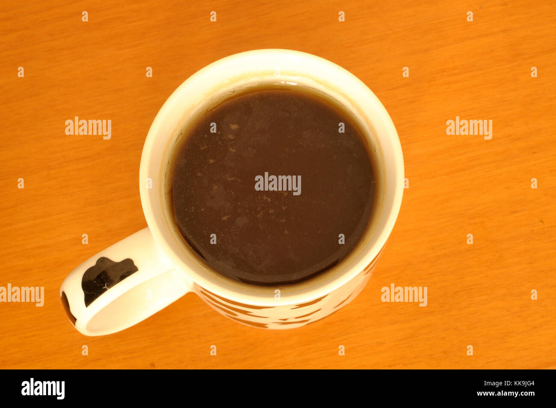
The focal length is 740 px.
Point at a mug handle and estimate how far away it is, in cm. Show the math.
Location: (121, 287)
Opposite edges: (66, 311), (171, 264)
Size in the image = sqrt((171 - 66)^2 + (311 - 264)^2) = 115 px
Real size ≈ 3.6 cm
Distance = focal length * real size / size in the image = 740 * 3.6 / 115 = 23.2 cm
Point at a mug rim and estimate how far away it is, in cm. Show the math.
Location: (248, 291)
Opposite edges: (141, 193), (401, 173)
Size in the image = sqrt((401 - 141)^2 + (193 - 173)^2) = 261 px
Real size ≈ 8.0 cm
Distance = focal length * real size / size in the image = 740 * 8.0 / 261 = 22.7 cm
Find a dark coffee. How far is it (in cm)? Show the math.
Location: (273, 186)
Opposite edges: (172, 200), (375, 173)
Size in the image = sqrt((375 - 172)^2 + (200 - 173)^2) = 205 px
Real size ≈ 7.0 cm
Distance = focal length * real size / size in the image = 740 * 7.0 / 205 = 25.3 cm
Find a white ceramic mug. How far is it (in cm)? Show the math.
Location: (174, 263)
Opposite edges: (82, 333), (374, 96)
Size in the image = sqrt((374 - 82)^2 + (333 - 96)^2) = 376 px
Real size ≈ 12.0 cm
Distance = focal length * real size / size in the image = 740 * 12.0 / 376 = 23.6 cm
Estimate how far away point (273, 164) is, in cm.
25.2
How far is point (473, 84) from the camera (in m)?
0.308
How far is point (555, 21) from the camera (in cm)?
31.1
